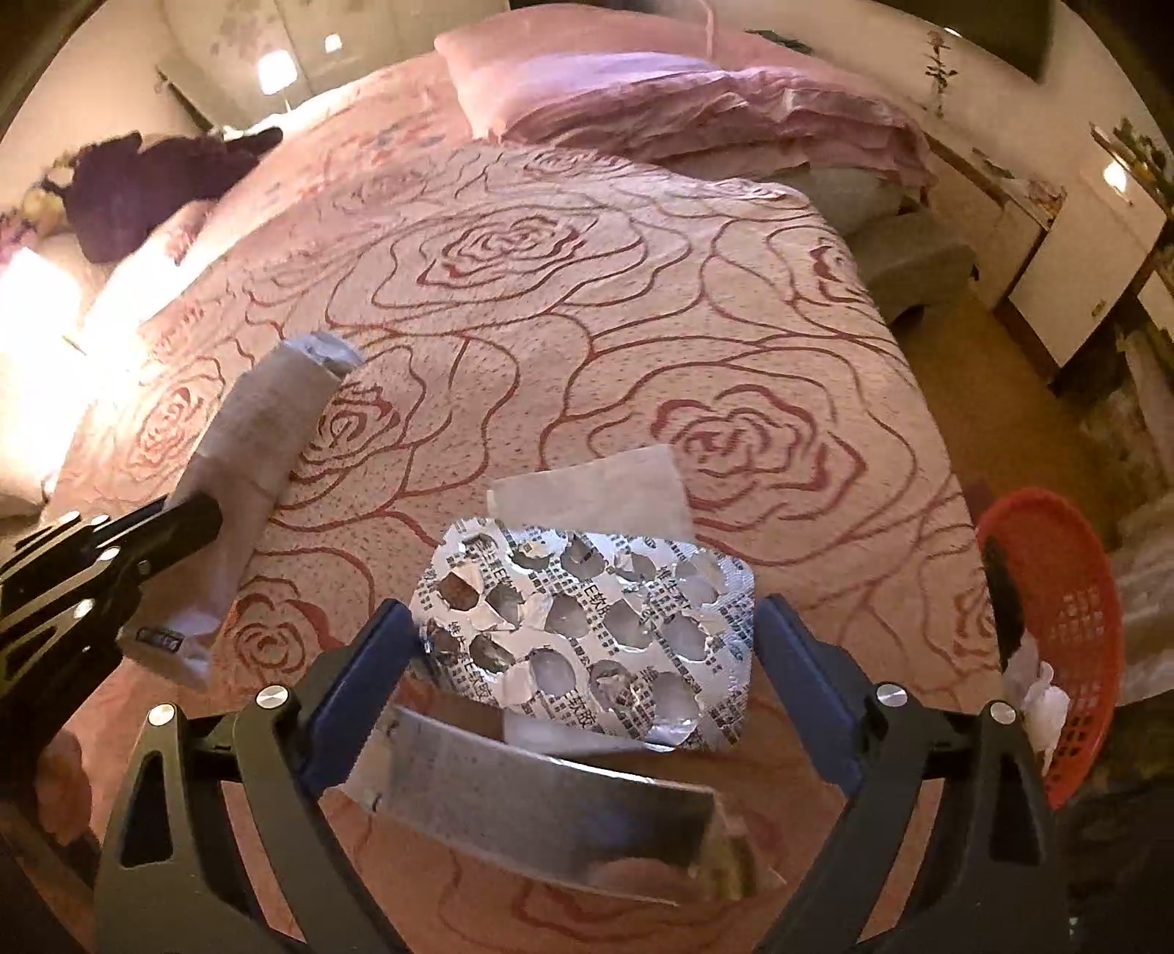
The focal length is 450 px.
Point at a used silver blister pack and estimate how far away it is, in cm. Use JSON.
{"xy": [588, 624], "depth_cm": 11.0}
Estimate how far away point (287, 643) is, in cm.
12.9
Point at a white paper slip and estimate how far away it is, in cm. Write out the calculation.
Location: (595, 485)
Edges: (495, 480), (686, 493)
Apparent span = sqrt((686 - 495)**2 + (493 - 480)**2) = 191 px
Real span ~ 5.9 cm
Depth = focal length * real span / apparent span = 450 * 5.9 / 191 = 13.9 cm
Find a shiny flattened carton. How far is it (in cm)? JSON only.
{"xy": [544, 800], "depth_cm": 8.3}
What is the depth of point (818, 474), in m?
0.141
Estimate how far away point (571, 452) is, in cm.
15.2
